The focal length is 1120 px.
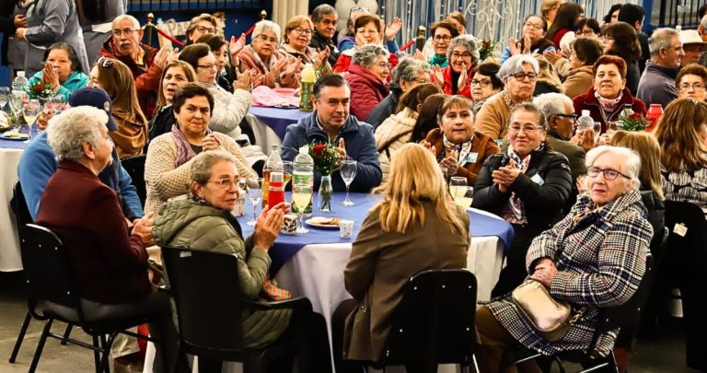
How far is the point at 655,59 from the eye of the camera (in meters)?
8.65

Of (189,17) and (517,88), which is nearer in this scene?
(517,88)

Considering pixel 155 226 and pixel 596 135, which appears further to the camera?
pixel 596 135

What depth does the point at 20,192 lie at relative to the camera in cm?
536

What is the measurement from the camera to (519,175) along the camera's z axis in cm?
535

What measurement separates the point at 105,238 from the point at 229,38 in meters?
9.52

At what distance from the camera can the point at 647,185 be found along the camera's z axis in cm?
513

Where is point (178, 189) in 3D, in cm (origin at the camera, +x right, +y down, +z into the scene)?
(-84, 1, 537)

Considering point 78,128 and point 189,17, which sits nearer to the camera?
point 78,128

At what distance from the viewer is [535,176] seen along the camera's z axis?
18.0ft

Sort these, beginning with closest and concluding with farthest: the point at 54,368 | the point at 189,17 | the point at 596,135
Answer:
the point at 54,368, the point at 596,135, the point at 189,17

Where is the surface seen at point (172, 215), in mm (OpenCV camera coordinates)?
(-696, 110, 4312)

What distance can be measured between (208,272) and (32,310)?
1.09 m

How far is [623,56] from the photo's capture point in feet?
29.4

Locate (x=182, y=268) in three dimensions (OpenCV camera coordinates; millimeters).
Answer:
(-632, 303, 4145)

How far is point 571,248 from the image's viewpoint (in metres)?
4.57

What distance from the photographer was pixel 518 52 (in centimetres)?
1018

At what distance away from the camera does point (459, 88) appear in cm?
878

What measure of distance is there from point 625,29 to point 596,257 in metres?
4.82

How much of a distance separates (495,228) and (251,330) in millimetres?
1286

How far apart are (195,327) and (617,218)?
171 cm

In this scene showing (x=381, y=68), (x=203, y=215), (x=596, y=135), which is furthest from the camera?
(x=381, y=68)

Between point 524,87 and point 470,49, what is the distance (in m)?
1.77
